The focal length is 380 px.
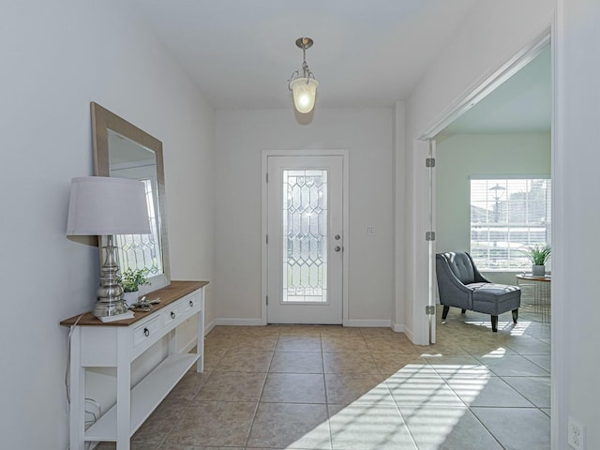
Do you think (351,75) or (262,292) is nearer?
(351,75)

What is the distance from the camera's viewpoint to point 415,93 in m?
3.86

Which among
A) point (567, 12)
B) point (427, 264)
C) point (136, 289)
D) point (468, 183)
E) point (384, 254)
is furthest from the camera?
point (468, 183)

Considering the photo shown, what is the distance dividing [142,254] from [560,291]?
2.27 m

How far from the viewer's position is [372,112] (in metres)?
4.53

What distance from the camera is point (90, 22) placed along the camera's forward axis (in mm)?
1982

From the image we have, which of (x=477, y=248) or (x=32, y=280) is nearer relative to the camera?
(x=32, y=280)

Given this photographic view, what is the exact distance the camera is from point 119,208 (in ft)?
5.46

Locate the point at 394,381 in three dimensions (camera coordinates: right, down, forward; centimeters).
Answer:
(72, 119, 292)

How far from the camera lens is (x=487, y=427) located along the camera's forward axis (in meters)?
2.25

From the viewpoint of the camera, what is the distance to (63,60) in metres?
1.75

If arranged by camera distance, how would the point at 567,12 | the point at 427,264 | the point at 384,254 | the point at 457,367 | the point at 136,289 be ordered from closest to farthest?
1. the point at 567,12
2. the point at 136,289
3. the point at 457,367
4. the point at 427,264
5. the point at 384,254

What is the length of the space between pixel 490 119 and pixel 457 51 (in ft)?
8.83

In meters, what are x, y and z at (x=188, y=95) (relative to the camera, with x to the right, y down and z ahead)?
(-1.05, -1.22, 3.60)

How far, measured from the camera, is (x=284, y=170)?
4570 mm

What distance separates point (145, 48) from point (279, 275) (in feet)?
9.19

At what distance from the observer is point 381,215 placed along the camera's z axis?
4539mm

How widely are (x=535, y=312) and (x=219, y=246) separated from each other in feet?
14.5

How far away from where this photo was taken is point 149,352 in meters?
2.72

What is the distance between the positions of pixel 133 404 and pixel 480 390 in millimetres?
2317

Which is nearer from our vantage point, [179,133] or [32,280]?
[32,280]

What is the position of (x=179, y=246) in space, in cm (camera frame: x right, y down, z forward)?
(-105, 18, 332)

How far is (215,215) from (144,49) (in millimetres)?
2248
